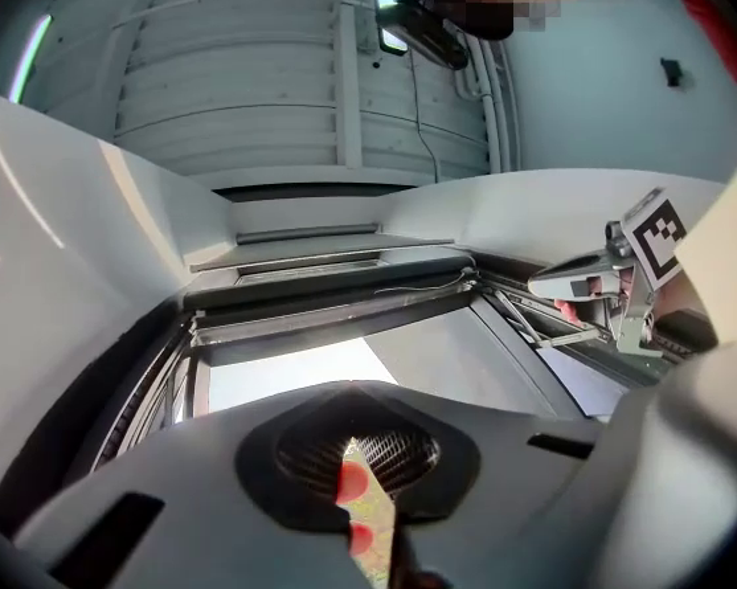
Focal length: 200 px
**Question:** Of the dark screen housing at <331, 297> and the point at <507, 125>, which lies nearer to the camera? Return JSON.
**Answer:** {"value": "dark screen housing at <331, 297>"}

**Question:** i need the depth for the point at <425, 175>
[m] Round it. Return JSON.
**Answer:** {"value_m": 1.24}

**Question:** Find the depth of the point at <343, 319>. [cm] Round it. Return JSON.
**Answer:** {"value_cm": 36}

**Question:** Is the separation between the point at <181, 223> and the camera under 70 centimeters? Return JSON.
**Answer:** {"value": true}

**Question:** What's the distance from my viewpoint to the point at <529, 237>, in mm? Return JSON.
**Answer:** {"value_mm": 403}

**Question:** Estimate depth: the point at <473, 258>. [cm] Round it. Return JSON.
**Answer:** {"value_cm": 54}

